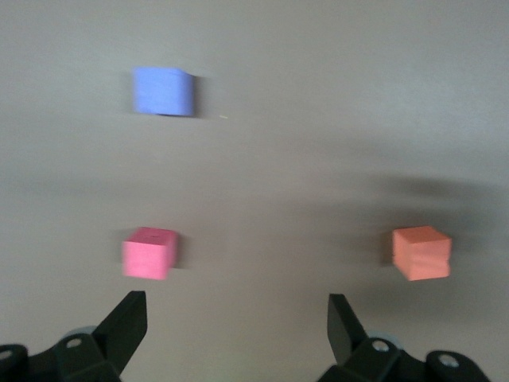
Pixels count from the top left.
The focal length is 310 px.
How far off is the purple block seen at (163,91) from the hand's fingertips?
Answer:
33.3 cm in a straight line.
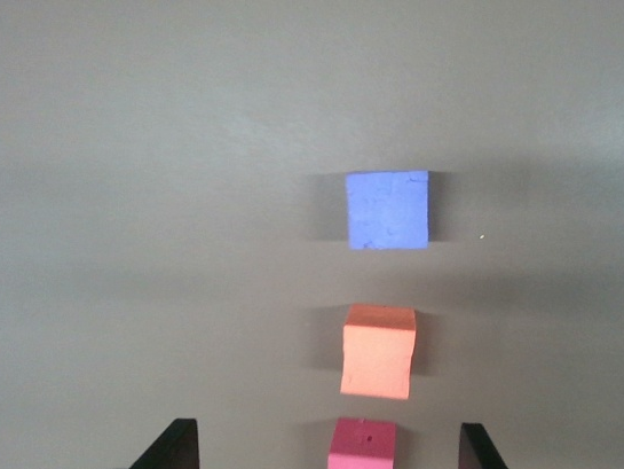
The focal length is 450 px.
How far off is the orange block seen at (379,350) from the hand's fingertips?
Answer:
20.9 cm in a straight line.
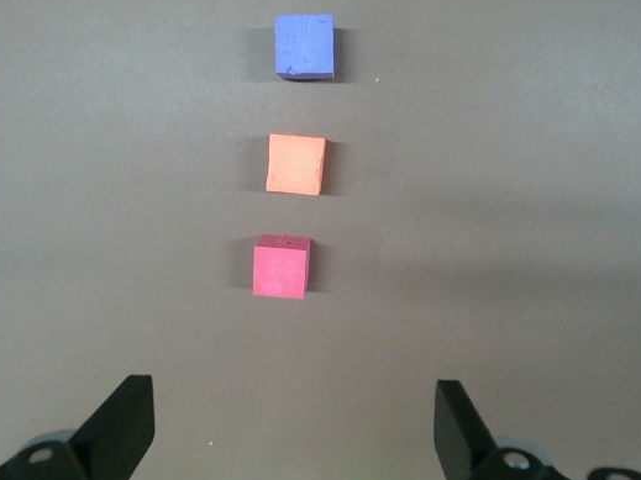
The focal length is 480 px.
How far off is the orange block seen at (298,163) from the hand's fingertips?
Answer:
38.1 cm in a straight line.
